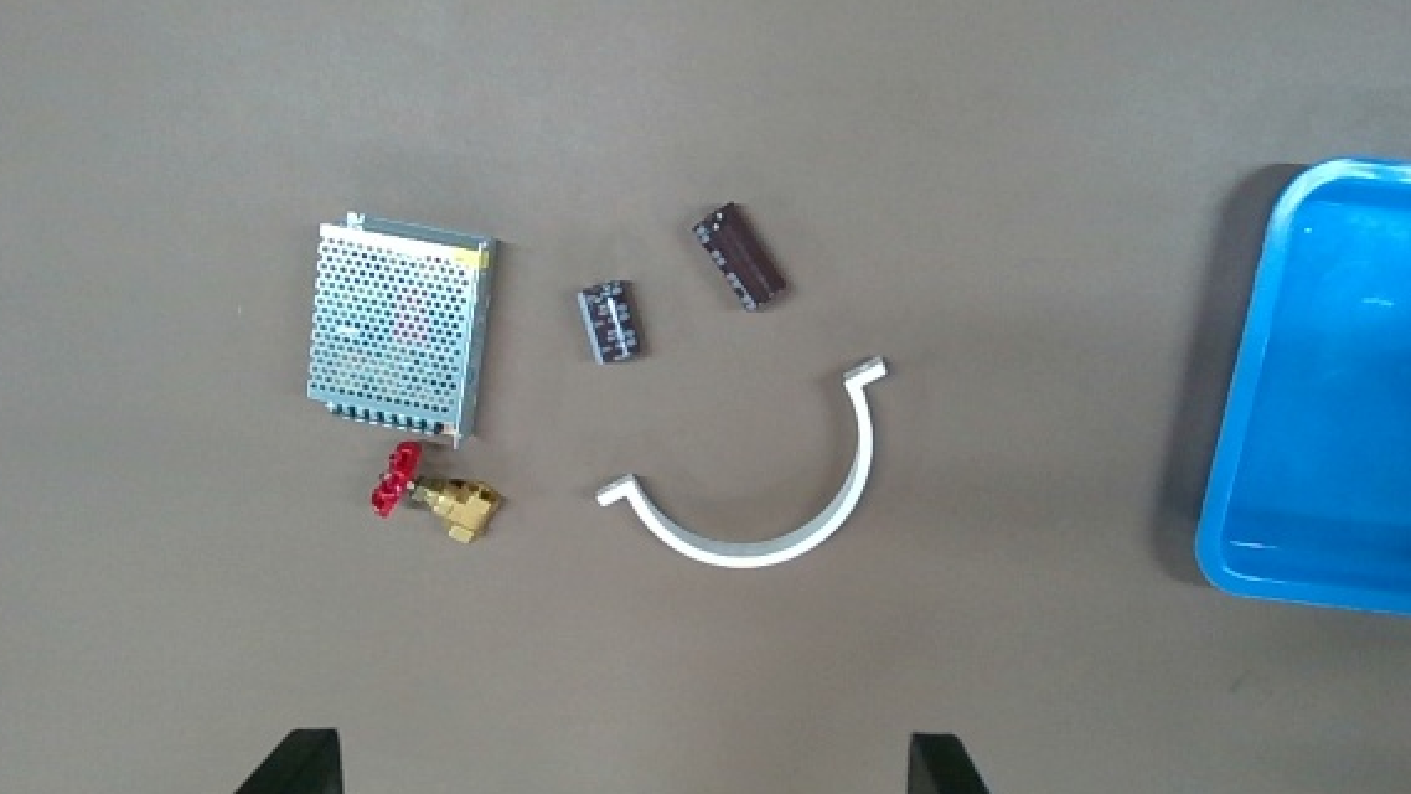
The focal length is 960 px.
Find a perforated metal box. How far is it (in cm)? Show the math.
Location: (398, 289)
Opposite edges: (383, 426), (410, 224)
Apparent size = √((410 - 383)² + (426 - 224)²) = 204 px
Real size ≈ 12.6 cm
Distance from the camera = focal length · real size / apparent size = 960 · 12.6 / 204 = 59.3 cm
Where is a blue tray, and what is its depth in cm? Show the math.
Location: (1340, 472)
Opposite edges: (1330, 604), (1370, 162)
Apparent size = √((1370 - 1330)² + (604 - 162)²) = 444 px
Real size ≈ 26.3 cm
Distance from the camera = focal length · real size / apparent size = 960 · 26.3 / 444 = 56.9 cm
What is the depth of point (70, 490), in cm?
66.4
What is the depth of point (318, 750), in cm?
14.3
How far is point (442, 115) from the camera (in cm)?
59.0
